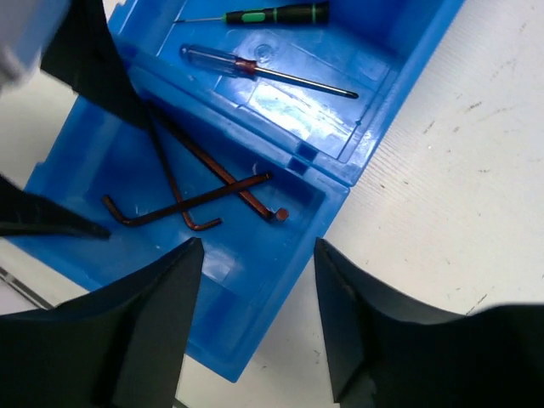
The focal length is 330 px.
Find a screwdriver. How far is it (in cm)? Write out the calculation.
Location: (202, 57)
Edge pixels: (180, 50), (351, 98)
Size in the image = sqrt((351 - 180)^2 + (98 - 50)^2) = 178 px
True size ≈ 16.8 cm
Distance from the camera = focal length * true size / size in the image = 330 * 16.8 / 178 = 31.1 cm
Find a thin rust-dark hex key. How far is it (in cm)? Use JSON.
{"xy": [250, 182], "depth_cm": 30.8}
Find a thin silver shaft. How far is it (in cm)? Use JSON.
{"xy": [269, 72], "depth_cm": 30.8}
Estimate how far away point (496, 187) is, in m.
0.296
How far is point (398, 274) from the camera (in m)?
0.310
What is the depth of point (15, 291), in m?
0.352
